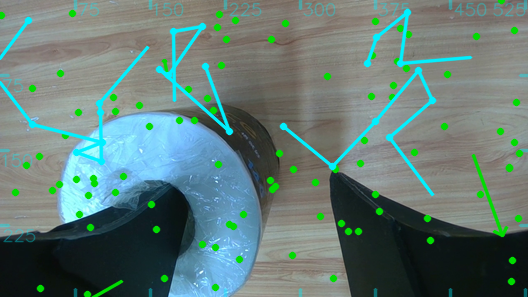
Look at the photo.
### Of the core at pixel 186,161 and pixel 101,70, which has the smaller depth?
core at pixel 186,161

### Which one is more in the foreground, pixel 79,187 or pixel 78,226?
pixel 78,226

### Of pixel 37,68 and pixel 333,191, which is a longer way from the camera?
pixel 37,68

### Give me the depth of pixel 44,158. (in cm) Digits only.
24.4

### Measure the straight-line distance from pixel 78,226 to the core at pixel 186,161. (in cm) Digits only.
4.4

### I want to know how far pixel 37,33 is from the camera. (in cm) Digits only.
22.3

